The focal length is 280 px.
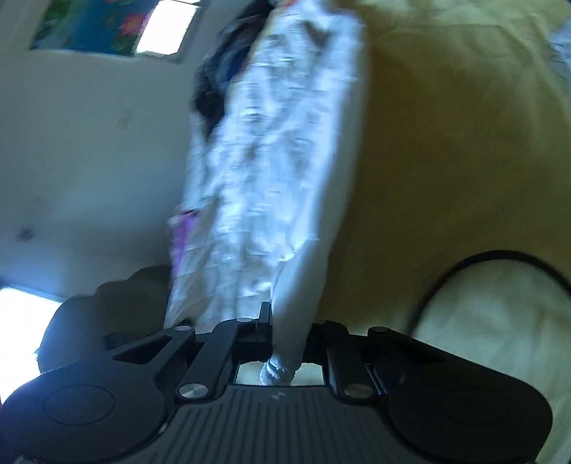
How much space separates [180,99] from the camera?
6.549 feet

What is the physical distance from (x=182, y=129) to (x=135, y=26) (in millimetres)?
1059

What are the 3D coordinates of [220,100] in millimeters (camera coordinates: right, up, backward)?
(-274, 566, -1095)

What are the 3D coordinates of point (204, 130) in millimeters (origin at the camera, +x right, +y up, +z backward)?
(-361, 461, -1170)

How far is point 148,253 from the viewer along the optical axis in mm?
2350

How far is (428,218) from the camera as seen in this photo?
0.488 feet

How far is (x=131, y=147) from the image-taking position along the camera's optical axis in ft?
6.572

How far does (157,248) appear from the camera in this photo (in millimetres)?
2366

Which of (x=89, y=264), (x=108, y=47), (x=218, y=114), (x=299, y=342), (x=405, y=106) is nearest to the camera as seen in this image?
(x=299, y=342)

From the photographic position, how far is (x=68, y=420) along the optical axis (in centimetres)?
3.5

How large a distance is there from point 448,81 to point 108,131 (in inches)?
96.44

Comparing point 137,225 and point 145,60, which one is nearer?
point 145,60

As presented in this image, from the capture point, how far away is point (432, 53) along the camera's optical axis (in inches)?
6.35

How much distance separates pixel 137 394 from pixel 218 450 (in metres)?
0.025

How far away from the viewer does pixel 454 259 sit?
5.22 inches

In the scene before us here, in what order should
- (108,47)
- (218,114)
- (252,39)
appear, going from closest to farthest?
(252,39)
(218,114)
(108,47)

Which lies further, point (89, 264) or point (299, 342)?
point (89, 264)

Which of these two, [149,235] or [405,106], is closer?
[405,106]

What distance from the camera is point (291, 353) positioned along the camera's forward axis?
0.293 ft

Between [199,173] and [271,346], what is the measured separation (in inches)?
44.78

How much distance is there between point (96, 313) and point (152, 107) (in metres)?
1.620

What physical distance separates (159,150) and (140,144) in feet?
0.576

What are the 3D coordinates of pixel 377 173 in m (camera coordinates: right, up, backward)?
(0.062, 0.040, -0.181)
